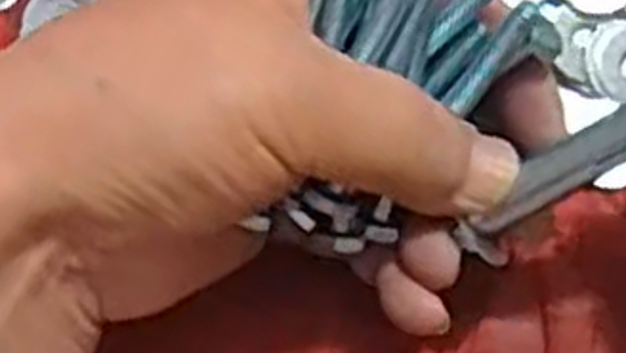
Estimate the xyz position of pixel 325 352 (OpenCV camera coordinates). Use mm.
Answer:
(3, 42, 315)

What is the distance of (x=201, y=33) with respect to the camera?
264 millimetres

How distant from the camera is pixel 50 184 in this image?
0.25 meters

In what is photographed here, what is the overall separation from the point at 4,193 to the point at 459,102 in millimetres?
95

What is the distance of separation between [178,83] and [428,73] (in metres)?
0.06

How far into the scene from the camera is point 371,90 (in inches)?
10.48

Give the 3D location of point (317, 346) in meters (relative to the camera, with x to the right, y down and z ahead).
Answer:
(0.001, 0.040, 0.315)

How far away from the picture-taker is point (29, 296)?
0.27 metres

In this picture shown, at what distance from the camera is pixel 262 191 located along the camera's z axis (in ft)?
0.85

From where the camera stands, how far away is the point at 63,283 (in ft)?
0.89

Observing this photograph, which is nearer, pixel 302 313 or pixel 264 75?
pixel 264 75

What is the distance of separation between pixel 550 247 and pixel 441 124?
0.199 feet

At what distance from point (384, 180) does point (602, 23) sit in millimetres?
91

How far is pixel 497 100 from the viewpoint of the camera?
28.3 cm

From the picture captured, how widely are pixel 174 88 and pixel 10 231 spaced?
4.1cm

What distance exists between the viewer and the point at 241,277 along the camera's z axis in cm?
31.6

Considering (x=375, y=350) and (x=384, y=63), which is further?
(x=375, y=350)

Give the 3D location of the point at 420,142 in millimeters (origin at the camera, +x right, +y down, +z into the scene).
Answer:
(22, -7, 267)

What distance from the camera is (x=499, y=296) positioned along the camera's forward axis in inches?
12.30

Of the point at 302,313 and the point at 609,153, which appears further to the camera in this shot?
the point at 302,313

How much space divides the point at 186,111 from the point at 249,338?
0.271 ft
